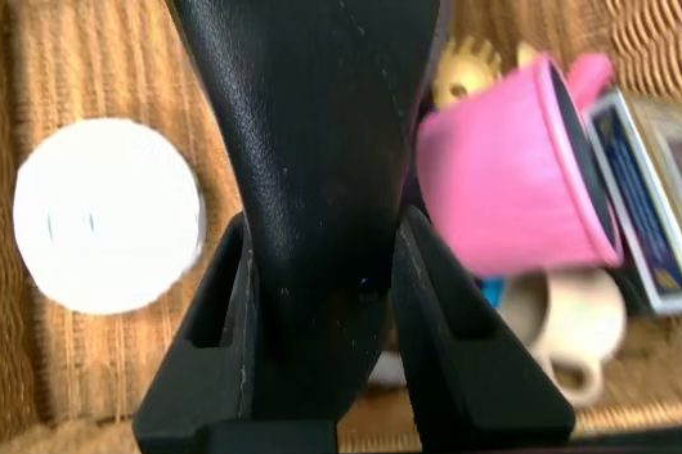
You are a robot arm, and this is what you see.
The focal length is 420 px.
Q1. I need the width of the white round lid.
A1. 3.9 inches

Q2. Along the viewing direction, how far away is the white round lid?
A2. 9.1 inches

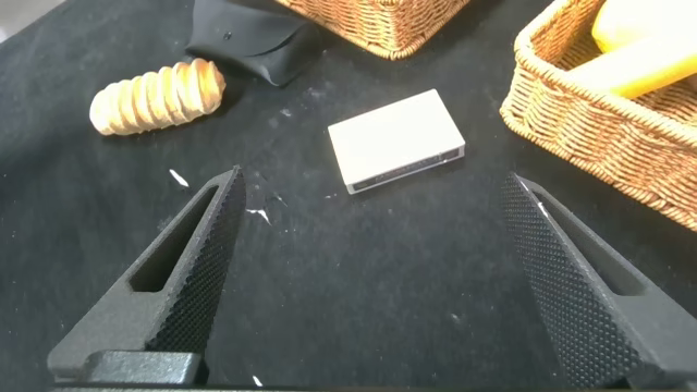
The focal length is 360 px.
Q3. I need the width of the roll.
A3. 2.3 inches

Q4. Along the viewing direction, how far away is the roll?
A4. 13.8 inches

